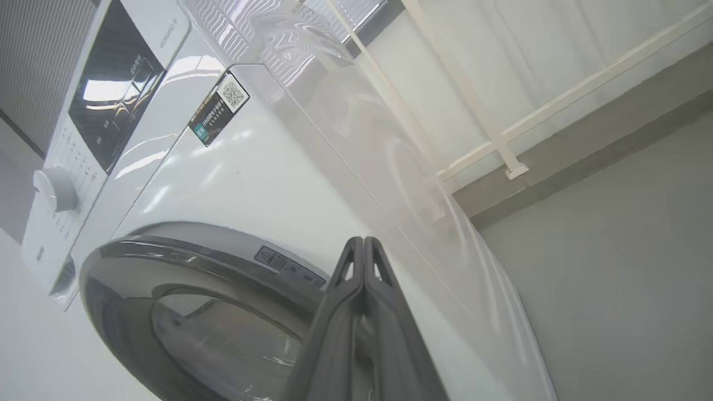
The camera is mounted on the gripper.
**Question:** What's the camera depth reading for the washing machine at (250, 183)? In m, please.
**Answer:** 0.228

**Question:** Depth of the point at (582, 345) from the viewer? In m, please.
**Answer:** 0.531

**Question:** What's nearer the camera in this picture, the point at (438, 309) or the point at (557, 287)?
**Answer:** point at (438, 309)

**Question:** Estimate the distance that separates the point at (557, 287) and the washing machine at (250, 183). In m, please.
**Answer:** 0.764

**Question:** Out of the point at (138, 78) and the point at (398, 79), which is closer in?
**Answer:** point at (138, 78)

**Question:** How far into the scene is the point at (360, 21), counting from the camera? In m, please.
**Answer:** 0.875

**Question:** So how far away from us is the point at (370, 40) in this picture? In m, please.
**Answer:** 0.895

